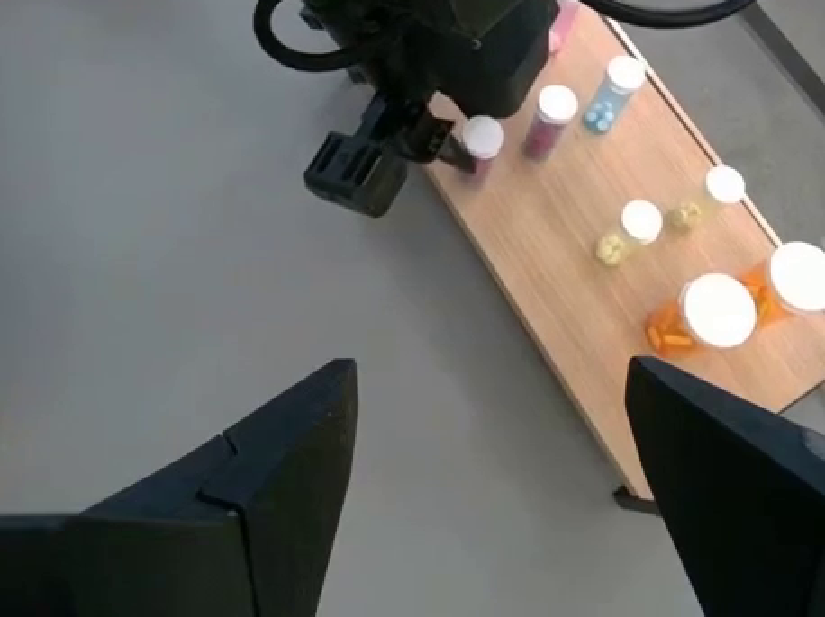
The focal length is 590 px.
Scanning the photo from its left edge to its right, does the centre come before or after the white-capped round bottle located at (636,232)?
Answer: before
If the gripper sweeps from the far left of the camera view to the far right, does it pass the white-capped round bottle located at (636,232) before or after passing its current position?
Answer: after
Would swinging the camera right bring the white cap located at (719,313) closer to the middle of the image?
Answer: yes
